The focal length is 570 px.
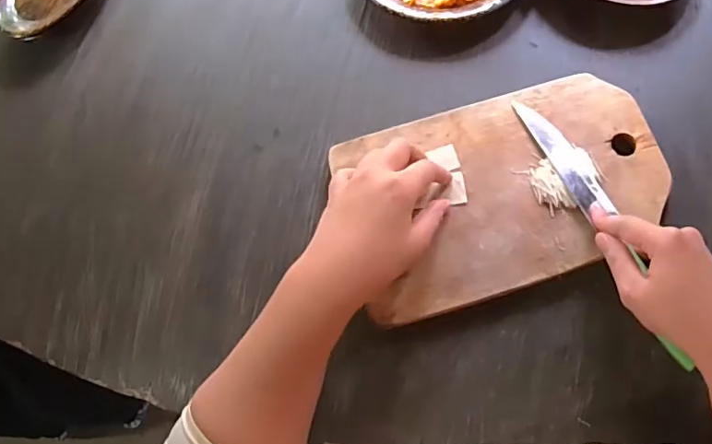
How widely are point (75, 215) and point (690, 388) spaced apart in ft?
1.877

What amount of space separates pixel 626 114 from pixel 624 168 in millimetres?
52

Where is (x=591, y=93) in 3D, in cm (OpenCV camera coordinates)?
(20.1, -10.7, 45.1)

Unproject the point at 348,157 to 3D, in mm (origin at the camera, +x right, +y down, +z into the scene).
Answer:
(-6, -53, 469)

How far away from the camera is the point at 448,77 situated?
0.502 m

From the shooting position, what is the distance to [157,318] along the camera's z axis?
0.480m

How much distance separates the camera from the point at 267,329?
1.230ft

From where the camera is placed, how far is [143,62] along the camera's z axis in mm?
571

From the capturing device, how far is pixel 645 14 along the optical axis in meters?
0.469

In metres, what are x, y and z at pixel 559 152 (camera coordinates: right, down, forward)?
(0.164, -0.054, 0.438)

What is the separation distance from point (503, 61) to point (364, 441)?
1.153 ft

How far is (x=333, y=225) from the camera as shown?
0.383 meters

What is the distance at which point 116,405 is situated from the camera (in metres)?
1.451

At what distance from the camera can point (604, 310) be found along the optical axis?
0.407 m

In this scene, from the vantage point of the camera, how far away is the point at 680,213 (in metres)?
0.416

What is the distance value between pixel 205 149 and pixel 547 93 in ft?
1.036
